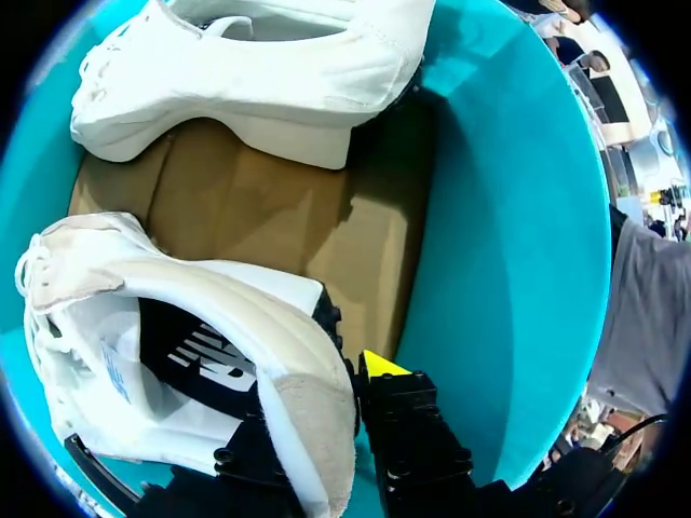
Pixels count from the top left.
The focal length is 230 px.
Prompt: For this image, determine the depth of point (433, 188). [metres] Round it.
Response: 0.16 metres

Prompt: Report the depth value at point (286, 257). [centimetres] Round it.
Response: 15 centimetres

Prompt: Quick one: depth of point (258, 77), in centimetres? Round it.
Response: 8 centimetres

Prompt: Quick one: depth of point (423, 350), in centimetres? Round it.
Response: 13 centimetres

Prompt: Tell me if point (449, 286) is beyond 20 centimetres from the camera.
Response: No

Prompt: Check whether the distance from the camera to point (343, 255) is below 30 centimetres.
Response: Yes

